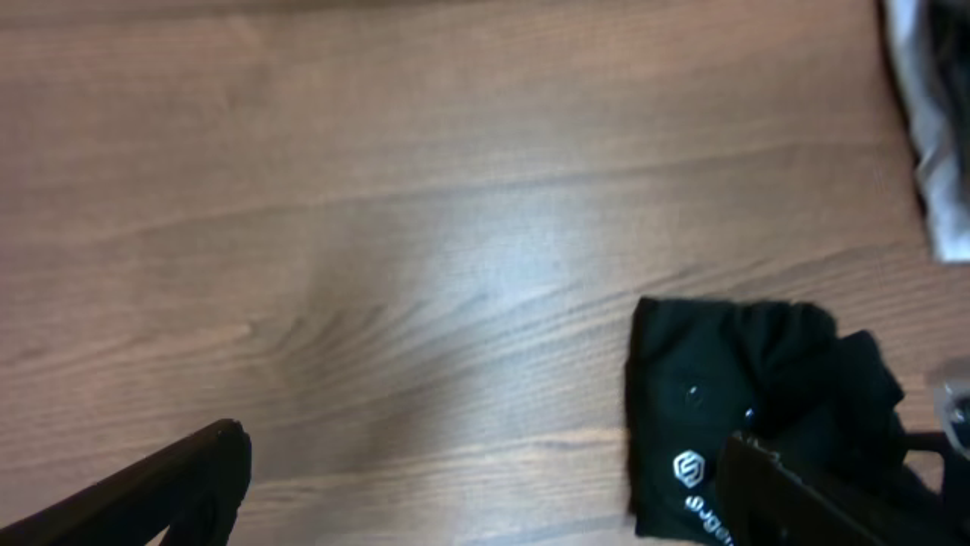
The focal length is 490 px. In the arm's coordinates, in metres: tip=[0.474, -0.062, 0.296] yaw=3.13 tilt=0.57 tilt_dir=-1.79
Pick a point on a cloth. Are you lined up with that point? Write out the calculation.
Cloth: at (735, 366)
Where the gripper would land: (437, 354)
Offset right in the image ≈ 0.247 m
Offset up in the image ≈ -0.010 m
Image right, in the arm's axes = (cos(yaw), sin(yaw)) = (cos(3.13), sin(3.13)) = (-1.000, 0.012)
Image up, in the arm's axes = (-sin(yaw), cos(yaw)) = (-0.012, -1.000)
Move = offset right * image right + offset up * image up = 0.247 * (-1.000, 0.012) + (-0.010) * (-0.012, -1.000) = (-0.247, 0.013) m
Target = tip + move = (0.474, -0.062) + (-0.247, 0.013) = (0.227, -0.049) m
Distance to move = sqrt((-0.247)^2 + 0.013^2) = 0.247 m
Lined up (within 0.02 m)? 0.247 >= 0.02, so no
